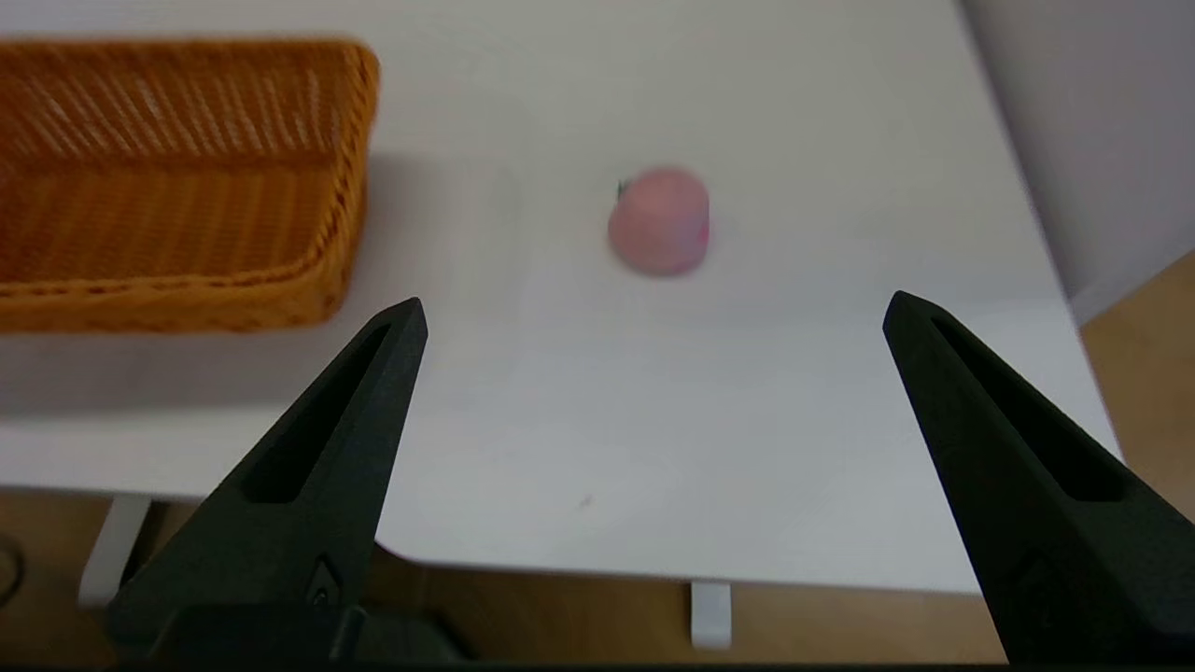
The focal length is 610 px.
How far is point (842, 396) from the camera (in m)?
0.335
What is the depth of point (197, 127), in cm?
40.1
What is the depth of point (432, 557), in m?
0.297
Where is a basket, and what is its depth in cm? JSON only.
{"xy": [184, 143], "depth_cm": 40.9}
